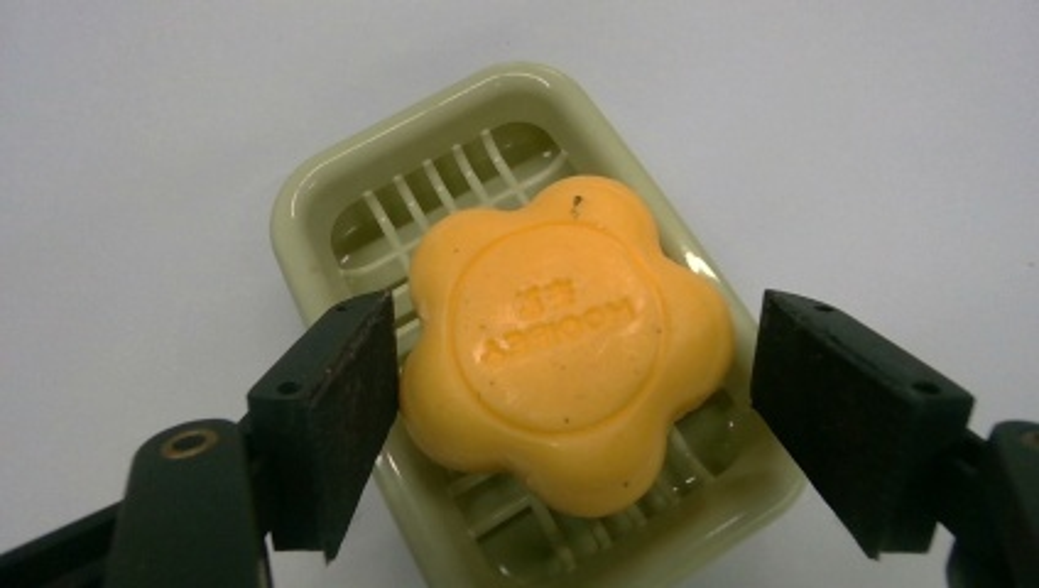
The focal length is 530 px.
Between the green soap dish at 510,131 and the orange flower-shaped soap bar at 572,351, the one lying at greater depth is the green soap dish.
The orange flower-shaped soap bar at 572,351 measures 5.4 centimetres across.
